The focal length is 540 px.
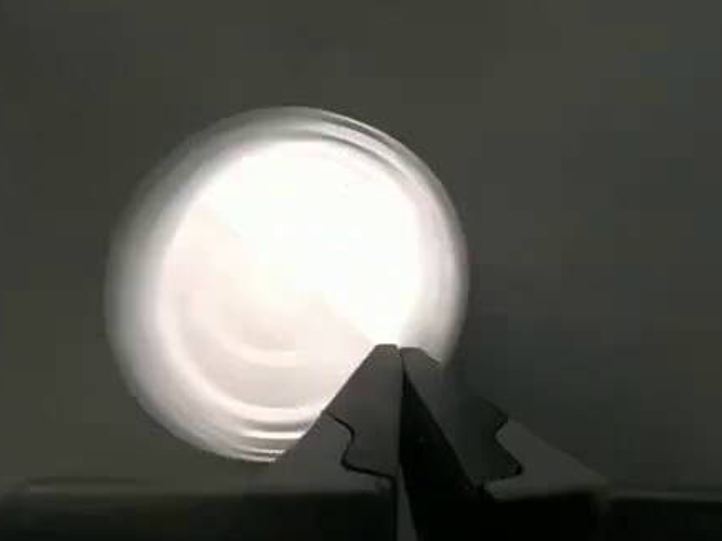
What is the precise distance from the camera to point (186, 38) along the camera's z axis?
7.56 inches

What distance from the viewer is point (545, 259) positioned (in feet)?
0.498

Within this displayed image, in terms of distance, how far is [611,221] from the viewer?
0.151 m

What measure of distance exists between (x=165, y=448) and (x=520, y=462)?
0.425 ft

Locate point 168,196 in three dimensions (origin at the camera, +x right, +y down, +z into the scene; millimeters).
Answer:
(-64, -25, 178)

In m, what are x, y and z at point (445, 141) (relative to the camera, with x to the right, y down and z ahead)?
(0.026, -0.039, 0.165)

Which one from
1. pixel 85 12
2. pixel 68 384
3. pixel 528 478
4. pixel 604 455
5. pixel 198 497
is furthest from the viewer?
pixel 85 12

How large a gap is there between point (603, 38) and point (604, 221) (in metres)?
0.058

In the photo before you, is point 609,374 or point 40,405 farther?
point 40,405

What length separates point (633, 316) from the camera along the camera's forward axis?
144mm

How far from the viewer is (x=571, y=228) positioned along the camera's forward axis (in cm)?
15.2

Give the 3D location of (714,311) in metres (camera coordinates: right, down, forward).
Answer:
(0.092, 0.011, 0.141)

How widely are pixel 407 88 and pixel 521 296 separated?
0.075m

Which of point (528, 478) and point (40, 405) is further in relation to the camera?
point (40, 405)

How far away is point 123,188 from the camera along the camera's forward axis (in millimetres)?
183

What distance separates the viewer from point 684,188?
0.149 meters

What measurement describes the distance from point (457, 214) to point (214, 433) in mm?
96

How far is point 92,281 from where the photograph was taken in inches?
6.98

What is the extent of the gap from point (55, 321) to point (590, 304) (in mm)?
167

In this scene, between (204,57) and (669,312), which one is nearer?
(669,312)

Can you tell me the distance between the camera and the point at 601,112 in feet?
0.519

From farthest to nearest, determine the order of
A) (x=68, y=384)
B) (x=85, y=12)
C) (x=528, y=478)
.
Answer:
1. (x=85, y=12)
2. (x=68, y=384)
3. (x=528, y=478)

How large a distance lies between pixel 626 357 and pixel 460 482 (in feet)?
0.319
